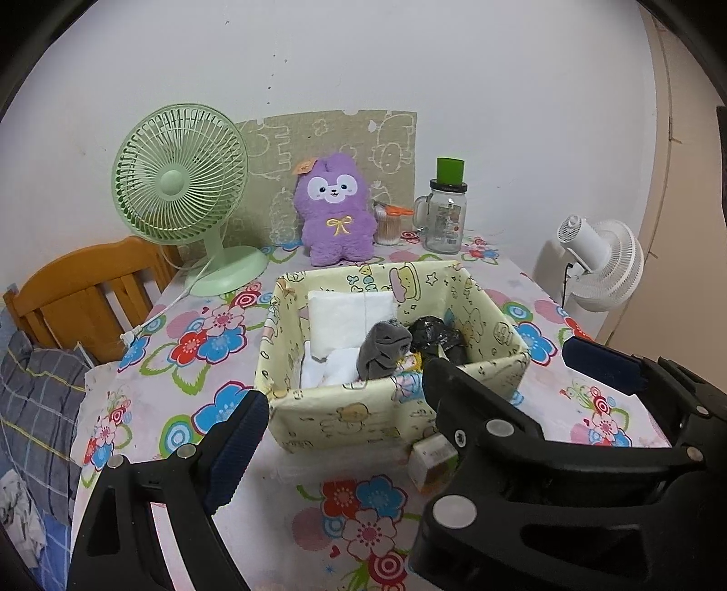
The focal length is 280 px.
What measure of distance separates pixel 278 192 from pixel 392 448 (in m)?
0.536

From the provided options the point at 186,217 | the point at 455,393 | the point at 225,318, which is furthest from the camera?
the point at 225,318

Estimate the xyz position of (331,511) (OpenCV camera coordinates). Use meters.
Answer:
(-0.029, 0.155, 0.184)

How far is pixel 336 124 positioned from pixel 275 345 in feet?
1.599

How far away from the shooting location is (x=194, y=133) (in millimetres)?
258

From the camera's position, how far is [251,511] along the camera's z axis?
0.178 metres

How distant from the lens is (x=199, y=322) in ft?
1.247

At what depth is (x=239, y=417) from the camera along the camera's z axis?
9.1 cm

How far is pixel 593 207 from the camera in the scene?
0.677 meters

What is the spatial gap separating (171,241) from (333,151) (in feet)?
1.179

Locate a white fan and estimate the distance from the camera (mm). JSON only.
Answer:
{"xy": [600, 264], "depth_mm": 557}

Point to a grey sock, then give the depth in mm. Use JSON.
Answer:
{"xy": [384, 348], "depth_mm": 229}

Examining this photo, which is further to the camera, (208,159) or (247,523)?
(208,159)

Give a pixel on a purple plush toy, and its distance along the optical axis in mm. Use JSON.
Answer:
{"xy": [336, 214], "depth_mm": 466}

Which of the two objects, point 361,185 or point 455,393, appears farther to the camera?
point 361,185

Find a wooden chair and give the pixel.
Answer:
(87, 291)

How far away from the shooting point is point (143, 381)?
0.279 m

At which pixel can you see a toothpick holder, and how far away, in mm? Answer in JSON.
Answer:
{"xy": [386, 225], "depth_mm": 543}

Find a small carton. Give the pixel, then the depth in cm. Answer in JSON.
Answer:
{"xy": [432, 462], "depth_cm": 16.9}

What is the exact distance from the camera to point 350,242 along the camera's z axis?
0.484m

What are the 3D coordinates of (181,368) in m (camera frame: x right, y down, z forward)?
(-0.242, 0.065, 0.303)

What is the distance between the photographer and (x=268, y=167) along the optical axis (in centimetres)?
49.3

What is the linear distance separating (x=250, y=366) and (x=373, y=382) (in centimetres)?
20.4
